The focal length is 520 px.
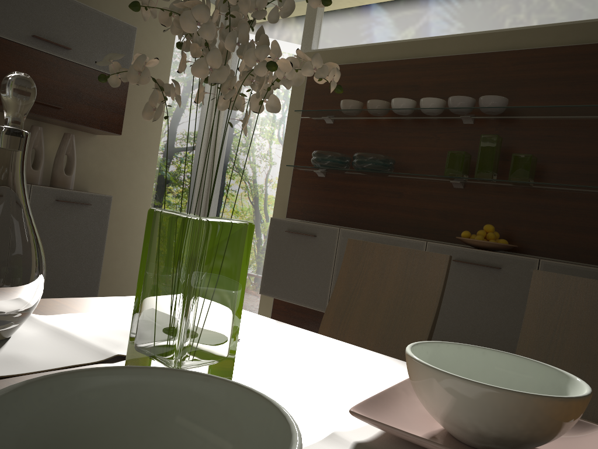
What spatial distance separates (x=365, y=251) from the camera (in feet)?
5.45

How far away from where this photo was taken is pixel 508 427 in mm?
592

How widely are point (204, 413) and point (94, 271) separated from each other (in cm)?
353

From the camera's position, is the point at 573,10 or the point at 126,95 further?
the point at 126,95

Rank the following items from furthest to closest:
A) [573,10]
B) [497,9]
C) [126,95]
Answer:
1. [126,95]
2. [497,9]
3. [573,10]

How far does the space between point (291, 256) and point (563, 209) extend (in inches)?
68.0

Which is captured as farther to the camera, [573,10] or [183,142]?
[183,142]

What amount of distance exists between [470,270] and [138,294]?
7.92ft

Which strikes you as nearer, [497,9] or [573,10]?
[573,10]

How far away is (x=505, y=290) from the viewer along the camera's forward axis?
271 cm

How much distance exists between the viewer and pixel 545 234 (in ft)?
9.62

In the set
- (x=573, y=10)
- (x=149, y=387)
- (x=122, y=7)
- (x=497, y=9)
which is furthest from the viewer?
(x=122, y=7)

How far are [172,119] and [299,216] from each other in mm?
1530

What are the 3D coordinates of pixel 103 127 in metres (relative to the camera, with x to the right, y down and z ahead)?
(-1.37, -0.68, 3.62)

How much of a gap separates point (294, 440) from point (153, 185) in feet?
14.4

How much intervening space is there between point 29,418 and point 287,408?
0.39 metres

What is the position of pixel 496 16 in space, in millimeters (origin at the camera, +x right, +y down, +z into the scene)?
(1287, -1352, 3373)

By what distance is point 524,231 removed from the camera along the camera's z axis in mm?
3002

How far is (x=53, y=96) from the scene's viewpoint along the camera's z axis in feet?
10.9

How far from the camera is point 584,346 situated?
48.8 inches

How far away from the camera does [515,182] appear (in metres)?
2.83

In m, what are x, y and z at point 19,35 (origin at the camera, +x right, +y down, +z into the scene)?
(-1.69, -1.14, 3.13)

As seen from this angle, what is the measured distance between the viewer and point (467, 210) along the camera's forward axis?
3.22 metres
